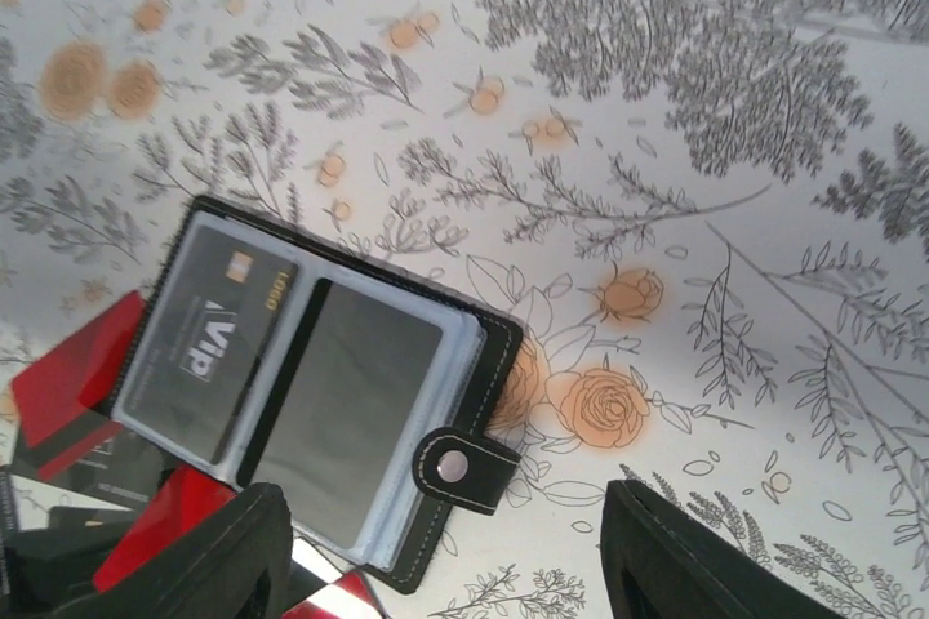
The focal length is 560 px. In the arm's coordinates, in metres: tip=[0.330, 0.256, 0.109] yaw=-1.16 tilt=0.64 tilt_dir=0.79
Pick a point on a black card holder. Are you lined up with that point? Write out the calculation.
Black card holder: pixel (471, 490)
Going straight down, the gripper lands at: (535, 452)
Error right in the picture ≈ -0.016 m
Error up in the picture ≈ -0.008 m
Picture right, in the arm's axes = (cos(yaw), sin(yaw)) = (cos(-1.16), sin(-1.16)) = (0.399, -0.917)
Picture up, in the arm's axes = (-sin(yaw), cos(yaw)) = (0.917, 0.399)
Move = error right * picture right + error up * picture up = -0.016 * (0.399, -0.917) + (-0.008) * (0.917, 0.399) = (-0.014, 0.011) m
New position = tip + move = (0.330, 0.256) + (-0.014, 0.011) = (0.316, 0.267) m
Distance to move = sqrt((-0.014)^2 + 0.011^2) = 0.018 m
Lined up (within 0.02 m)? 0.018 < 0.02, so yes
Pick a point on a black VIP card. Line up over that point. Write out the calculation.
Black VIP card: pixel (194, 370)
Going straight down, the gripper lands at: (535, 452)
Error right in the picture ≈ -0.135 m
Error up in the picture ≈ 0.030 m
Picture right, in the arm's axes = (cos(yaw), sin(yaw)) = (cos(-1.16), sin(-1.16)) = (0.399, -0.917)
Picture up, in the arm's axes = (-sin(yaw), cos(yaw)) = (0.917, 0.399)
Move = error right * picture right + error up * picture up = -0.135 * (0.399, -0.917) + 0.030 * (0.917, 0.399) = (-0.026, 0.136) m
New position = tip + move = (0.330, 0.256) + (-0.026, 0.136) = (0.304, 0.392) m
Distance to move = sqrt((-0.026)^2 + 0.136^2) = 0.138 m
Already lined up (within 0.02 m)? 0.138 >= 0.02, so no
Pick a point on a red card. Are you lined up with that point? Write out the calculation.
Red card: pixel (194, 495)
Going straight down, the gripper lands at: (535, 452)
Error right in the picture ≈ -0.140 m
Error up in the picture ≈ -0.020 m
Picture right, in the arm's axes = (cos(yaw), sin(yaw)) = (cos(-1.16), sin(-1.16)) = (0.399, -0.917)
Picture up, in the arm's axes = (-sin(yaw), cos(yaw)) = (0.917, 0.399)
Move = error right * picture right + error up * picture up = -0.140 * (0.399, -0.917) + (-0.020) * (0.917, 0.399) = (-0.074, 0.120) m
New position = tip + move = (0.330, 0.256) + (-0.074, 0.120) = (0.256, 0.376) m
Distance to move = sqrt((-0.074)^2 + 0.120^2) = 0.141 m
Lined up (within 0.02 m)? 0.141 >= 0.02, so no
